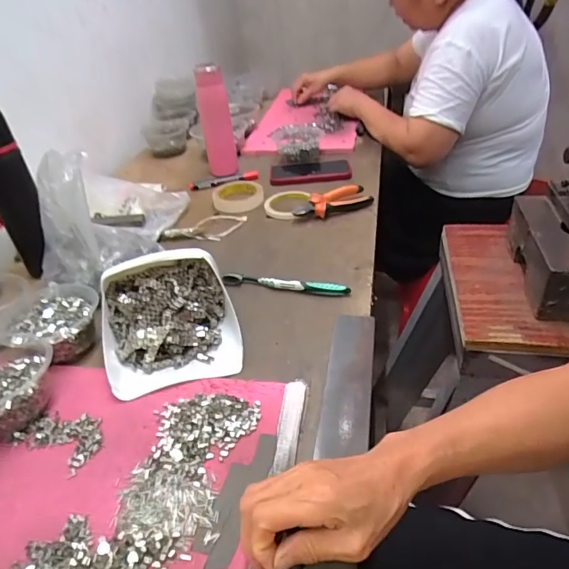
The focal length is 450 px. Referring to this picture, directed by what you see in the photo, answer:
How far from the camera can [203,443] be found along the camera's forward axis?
426 millimetres

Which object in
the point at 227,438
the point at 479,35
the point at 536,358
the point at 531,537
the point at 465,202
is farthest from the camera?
the point at 465,202

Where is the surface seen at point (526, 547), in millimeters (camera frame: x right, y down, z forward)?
(256, 278, 473)

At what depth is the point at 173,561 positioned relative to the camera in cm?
34.8

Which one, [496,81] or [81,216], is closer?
[81,216]

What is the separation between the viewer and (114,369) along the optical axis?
0.51 meters

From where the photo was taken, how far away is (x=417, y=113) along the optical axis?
97.6 cm

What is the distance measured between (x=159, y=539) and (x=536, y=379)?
34.5cm

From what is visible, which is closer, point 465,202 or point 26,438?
point 26,438

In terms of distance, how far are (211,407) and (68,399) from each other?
16.5cm

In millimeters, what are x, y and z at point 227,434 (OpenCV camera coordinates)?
(-55, 145, 434)

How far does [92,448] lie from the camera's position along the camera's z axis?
0.44m

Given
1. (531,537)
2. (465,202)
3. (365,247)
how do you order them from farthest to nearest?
(465,202), (365,247), (531,537)

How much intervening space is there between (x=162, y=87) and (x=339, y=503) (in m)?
1.21

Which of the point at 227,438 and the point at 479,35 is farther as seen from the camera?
the point at 479,35

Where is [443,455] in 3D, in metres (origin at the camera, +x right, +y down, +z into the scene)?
(0.120, 0.130, 0.340)

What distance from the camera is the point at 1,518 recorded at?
0.39 m

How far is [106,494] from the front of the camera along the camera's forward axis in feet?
1.31

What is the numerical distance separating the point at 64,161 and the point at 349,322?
16.54 inches

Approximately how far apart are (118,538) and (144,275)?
1.018 feet

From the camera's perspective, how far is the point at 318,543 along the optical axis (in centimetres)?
30.9

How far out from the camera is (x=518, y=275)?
66.5 cm

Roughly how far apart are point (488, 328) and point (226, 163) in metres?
0.65
